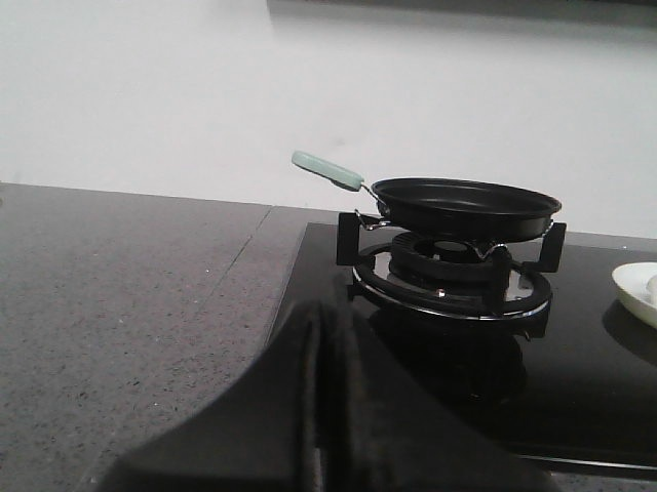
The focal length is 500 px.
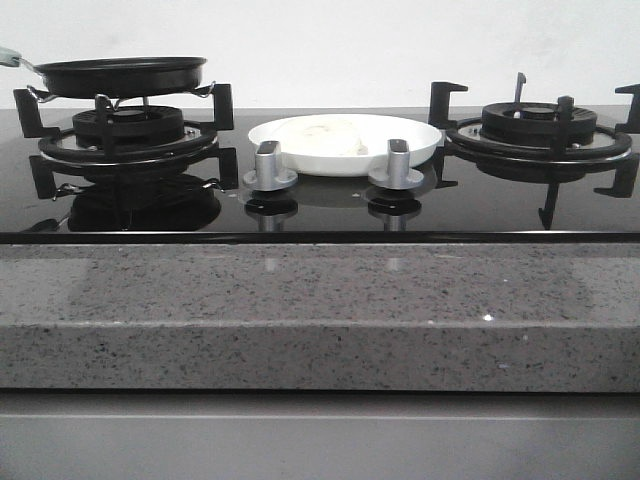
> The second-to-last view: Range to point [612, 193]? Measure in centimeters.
72.6 cm.
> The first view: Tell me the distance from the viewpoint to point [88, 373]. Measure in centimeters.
29.8 cm.
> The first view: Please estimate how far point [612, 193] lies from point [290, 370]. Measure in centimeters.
76.6 cm.
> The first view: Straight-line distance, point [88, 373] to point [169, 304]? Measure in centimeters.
10.3 cm.
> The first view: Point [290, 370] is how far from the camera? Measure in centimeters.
8.4 cm.
